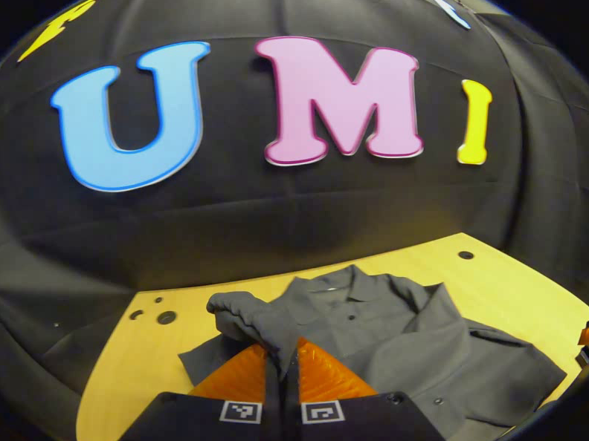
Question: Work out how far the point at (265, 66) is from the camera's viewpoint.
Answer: 36.0 centimeters

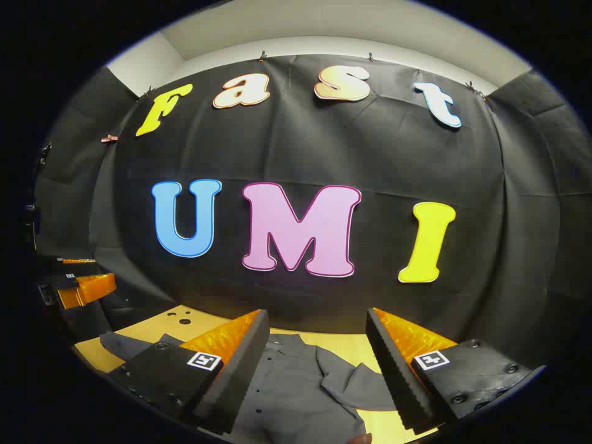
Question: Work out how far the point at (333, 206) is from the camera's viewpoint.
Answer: 55.3 centimeters

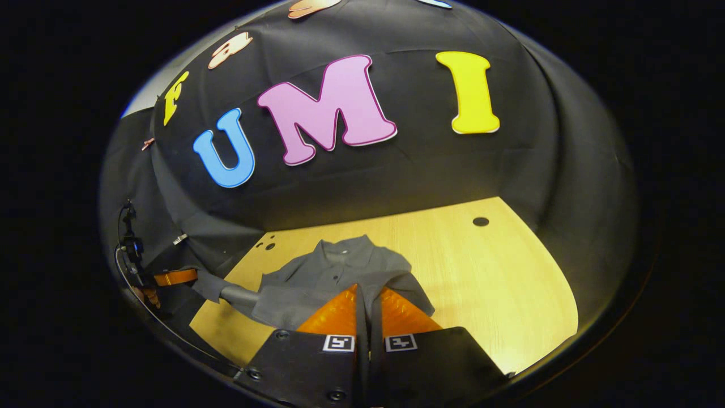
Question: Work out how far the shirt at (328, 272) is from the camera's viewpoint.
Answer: 47.5 centimeters

